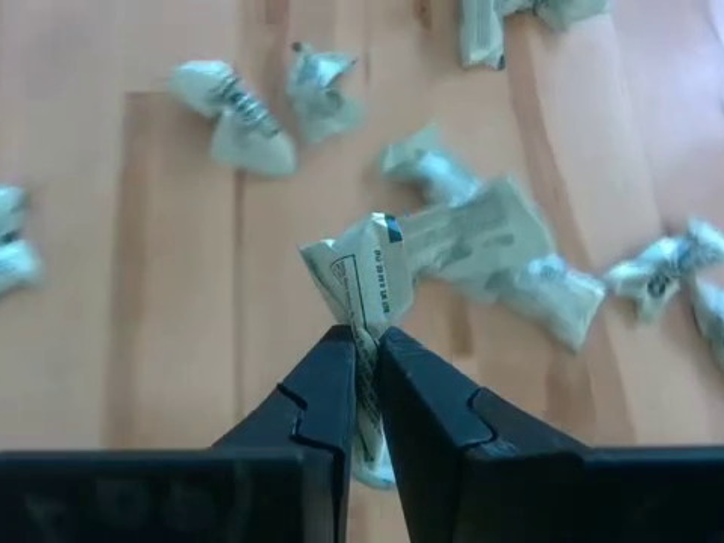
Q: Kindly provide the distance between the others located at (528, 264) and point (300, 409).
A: 135 millimetres
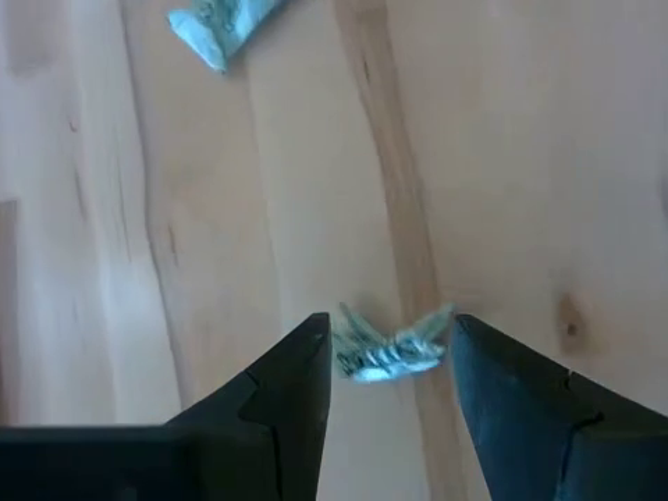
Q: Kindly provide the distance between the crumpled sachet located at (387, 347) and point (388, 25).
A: 101 millimetres
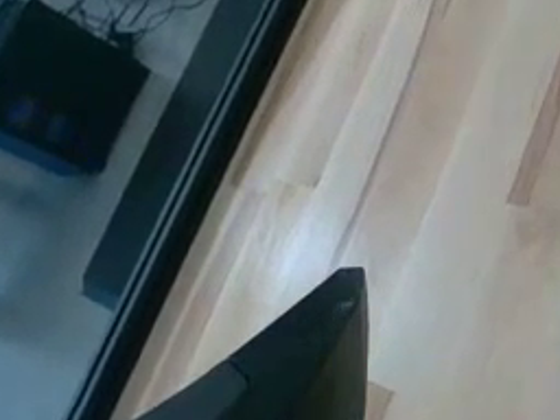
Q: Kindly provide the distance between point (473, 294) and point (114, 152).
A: 2564 millimetres
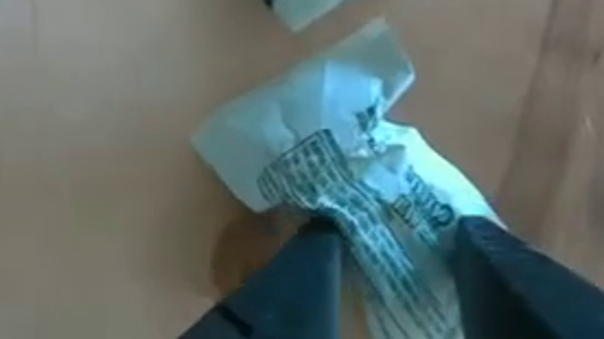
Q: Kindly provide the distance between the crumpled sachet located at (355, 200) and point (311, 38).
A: 24 millimetres
